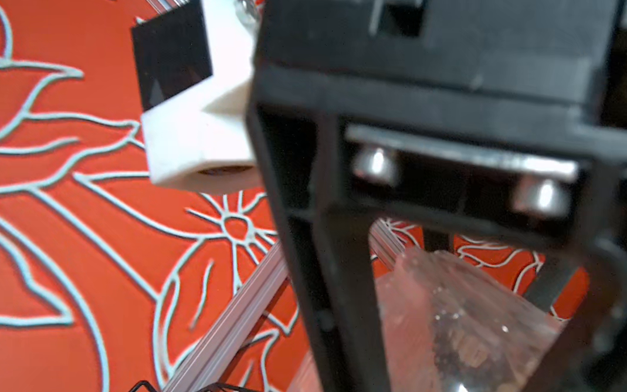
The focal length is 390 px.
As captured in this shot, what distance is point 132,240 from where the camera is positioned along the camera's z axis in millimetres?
446

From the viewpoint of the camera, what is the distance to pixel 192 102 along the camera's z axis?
0.440ft

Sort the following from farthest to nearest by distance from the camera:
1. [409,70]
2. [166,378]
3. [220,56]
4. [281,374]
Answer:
[281,374] > [166,378] > [220,56] > [409,70]

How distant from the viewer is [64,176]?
43.9 cm

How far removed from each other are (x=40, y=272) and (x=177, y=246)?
0.115 metres

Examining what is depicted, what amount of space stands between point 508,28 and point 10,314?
0.413m

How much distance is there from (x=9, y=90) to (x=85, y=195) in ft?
0.348

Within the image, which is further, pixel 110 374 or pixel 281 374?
pixel 281 374

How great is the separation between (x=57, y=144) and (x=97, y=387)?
21.8 cm

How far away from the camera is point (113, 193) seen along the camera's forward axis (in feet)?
1.508

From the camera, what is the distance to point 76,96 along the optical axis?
490mm

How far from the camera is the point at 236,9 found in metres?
0.136

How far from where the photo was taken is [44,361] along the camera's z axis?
0.357 meters

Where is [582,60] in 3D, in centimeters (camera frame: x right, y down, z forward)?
(3.4, -1.6, 4.5)

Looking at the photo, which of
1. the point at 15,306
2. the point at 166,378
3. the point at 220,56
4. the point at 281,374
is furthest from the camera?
the point at 281,374

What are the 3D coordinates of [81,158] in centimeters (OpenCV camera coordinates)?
(-21.6, -3.1, 45.9)

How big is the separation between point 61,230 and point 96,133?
11.2 centimetres

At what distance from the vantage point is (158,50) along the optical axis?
143 mm

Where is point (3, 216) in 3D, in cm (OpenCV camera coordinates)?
(-24.2, 1.9, 39.4)

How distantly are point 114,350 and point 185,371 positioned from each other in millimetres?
59

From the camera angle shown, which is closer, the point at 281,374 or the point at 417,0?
the point at 417,0

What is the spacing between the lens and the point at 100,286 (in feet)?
1.336

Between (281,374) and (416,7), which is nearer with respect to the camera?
(416,7)
